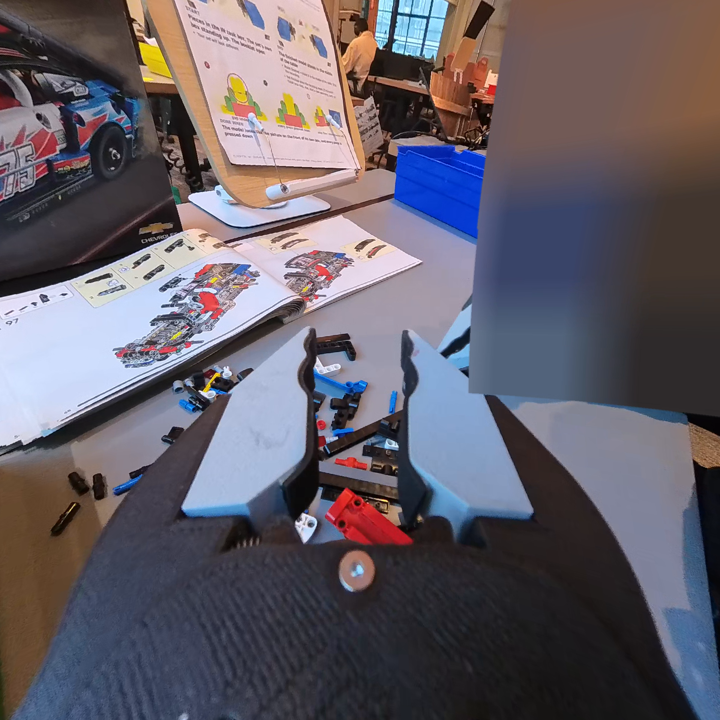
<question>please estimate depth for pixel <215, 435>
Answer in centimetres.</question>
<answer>It's 7.9 centimeters away.</answer>
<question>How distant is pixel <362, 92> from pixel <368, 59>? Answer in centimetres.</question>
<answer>Straight line: 34.5 centimeters.</answer>
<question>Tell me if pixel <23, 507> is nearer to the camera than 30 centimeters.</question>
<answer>Yes</answer>
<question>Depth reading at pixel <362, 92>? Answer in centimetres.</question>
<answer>I'd say 435.2 centimeters.</answer>
